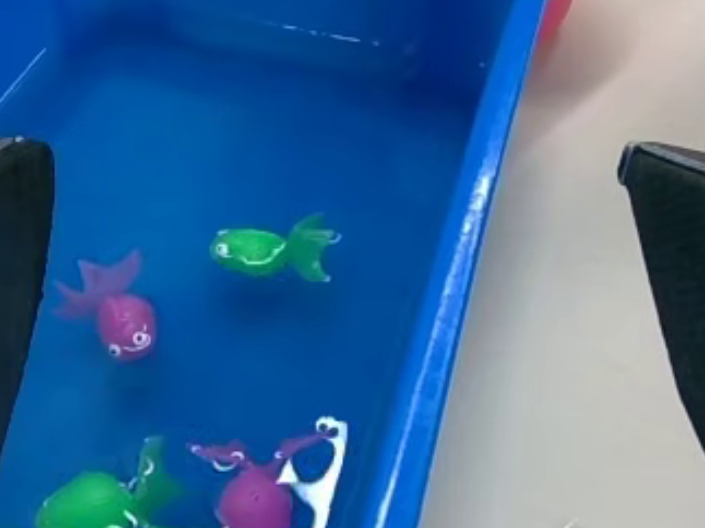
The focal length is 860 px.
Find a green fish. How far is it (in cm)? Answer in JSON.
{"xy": [258, 254], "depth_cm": 26.9}
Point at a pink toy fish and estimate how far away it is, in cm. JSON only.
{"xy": [123, 315], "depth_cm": 25.3}
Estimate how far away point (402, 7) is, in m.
0.321
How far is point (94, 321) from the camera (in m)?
0.267
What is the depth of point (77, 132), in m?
0.337
